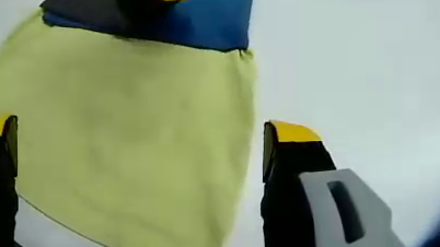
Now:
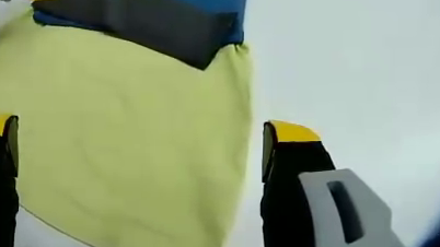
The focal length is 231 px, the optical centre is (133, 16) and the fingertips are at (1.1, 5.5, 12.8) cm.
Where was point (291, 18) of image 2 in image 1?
[295, 24]
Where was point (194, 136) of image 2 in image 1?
[197, 136]
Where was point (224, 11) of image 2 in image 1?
[230, 16]
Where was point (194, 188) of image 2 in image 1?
[196, 187]
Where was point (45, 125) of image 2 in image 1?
[52, 122]
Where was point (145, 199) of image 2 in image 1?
[148, 196]
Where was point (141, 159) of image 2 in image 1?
[146, 157]
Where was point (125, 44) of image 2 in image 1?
[133, 45]
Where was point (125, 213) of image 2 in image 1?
[129, 209]
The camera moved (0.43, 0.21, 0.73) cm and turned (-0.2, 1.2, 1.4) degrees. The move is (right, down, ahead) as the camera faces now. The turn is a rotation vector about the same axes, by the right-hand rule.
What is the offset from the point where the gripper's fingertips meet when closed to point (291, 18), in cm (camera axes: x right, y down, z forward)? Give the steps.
Match in image 1: (295, 24)
Lens distortion: too large to triangulate
Estimated depth ≈ 26.7 cm
Right of the camera ≈ 22.0 cm
Down from the camera ≈ 0.3 cm
From the fingertips = (right, down, depth) - fingertips = (22.0, 0.3, 26.7) - (1.1, 5.5, 12.8) = (20.9, -5.2, 13.9) cm
Between the fingers? no
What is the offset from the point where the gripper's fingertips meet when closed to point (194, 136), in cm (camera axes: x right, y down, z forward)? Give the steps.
Match in image 1: (197, 136)
Lens distortion: too large to triangulate
Estimated depth ≈ 17.3 cm
Right of the camera ≈ 5.2 cm
Down from the camera ≈ 10.2 cm
From the fingertips = (right, down, depth) - fingertips = (5.2, 10.2, 17.3) - (1.1, 5.5, 12.8) = (4.1, 4.7, 4.5) cm
Between the fingers? no
